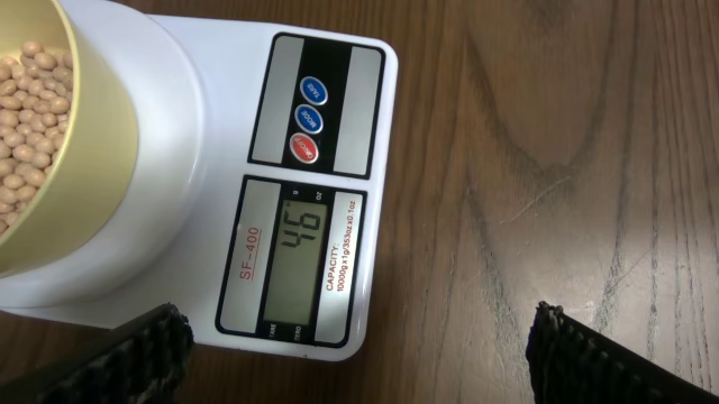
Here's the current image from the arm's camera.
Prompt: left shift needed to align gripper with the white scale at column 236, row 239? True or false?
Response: true

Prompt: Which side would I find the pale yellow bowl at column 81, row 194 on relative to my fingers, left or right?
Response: left

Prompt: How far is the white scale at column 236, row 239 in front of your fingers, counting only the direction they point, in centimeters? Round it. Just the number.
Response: 6

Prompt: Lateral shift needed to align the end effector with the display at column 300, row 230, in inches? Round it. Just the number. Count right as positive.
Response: -1

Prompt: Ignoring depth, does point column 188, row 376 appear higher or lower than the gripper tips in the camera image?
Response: lower

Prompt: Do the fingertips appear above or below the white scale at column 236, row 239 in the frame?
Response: below

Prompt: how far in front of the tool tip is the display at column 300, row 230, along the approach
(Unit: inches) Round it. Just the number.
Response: 3

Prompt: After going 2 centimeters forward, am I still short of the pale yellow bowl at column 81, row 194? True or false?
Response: true

